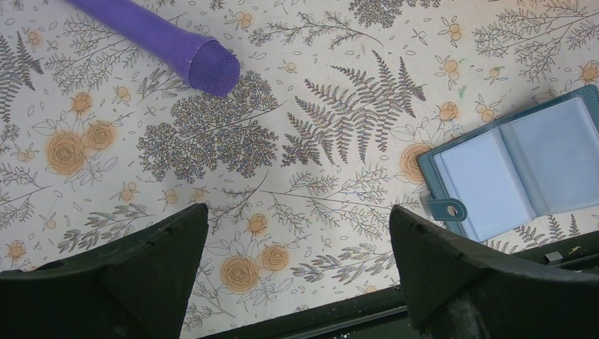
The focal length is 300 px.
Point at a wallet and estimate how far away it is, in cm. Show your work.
Pixel: (512, 173)
Endpoints: (503, 118), (535, 217)
Size in the image = sqrt((535 - 503)^2 + (217 - 118)^2) = 104 px
Real size: about 10.1 cm
Depth = focal length * real size / size in the image = 300 * 10.1 / 104 = 29.1 cm
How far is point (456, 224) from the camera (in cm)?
29.7
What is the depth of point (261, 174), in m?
0.31
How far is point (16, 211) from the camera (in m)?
0.32
